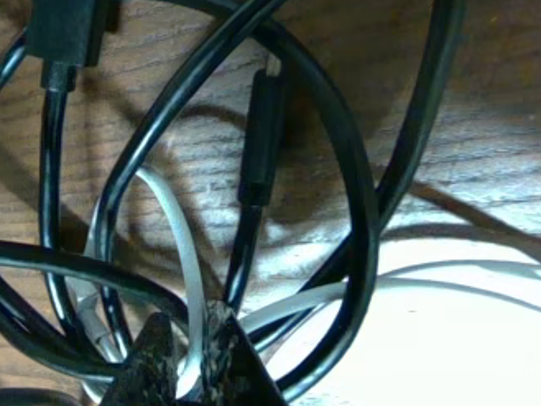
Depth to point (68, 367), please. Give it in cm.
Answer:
11.3 cm
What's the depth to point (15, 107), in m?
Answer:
0.121 m
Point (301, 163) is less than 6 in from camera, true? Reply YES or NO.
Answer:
YES
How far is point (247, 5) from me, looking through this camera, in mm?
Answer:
93 mm
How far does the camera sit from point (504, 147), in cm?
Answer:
10.1 cm
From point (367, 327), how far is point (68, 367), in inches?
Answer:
2.6 in
